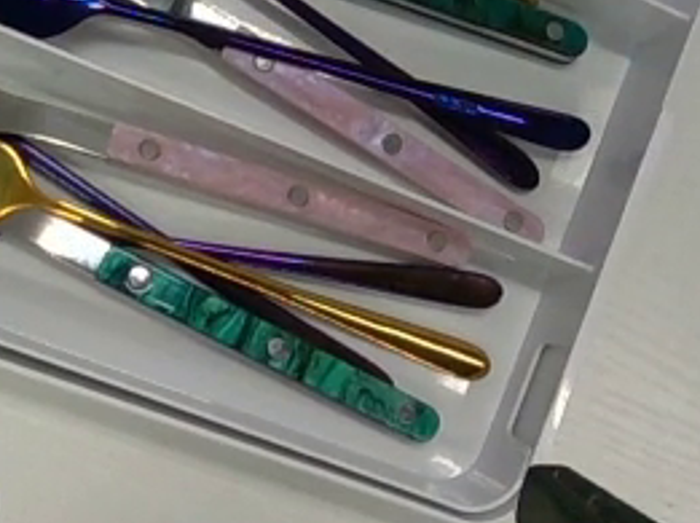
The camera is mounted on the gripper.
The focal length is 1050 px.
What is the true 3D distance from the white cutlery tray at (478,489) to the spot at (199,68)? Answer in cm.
15.9 cm.
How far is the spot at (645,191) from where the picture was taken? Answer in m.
0.353 m.
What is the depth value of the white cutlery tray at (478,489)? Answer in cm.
33.8 cm.
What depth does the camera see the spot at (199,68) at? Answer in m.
0.318 m.
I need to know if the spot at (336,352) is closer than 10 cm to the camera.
No.
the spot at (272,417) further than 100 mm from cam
Yes.
